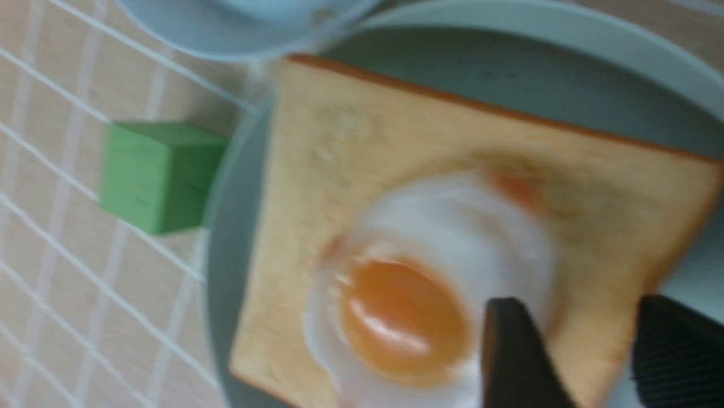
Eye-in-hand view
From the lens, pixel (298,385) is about 16 cm away.
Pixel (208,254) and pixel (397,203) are 10 cm apart.
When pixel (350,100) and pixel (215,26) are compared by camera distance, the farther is pixel (215,26).
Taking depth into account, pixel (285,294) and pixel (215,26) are 10 cm apart.
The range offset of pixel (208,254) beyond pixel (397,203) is 7 cm.
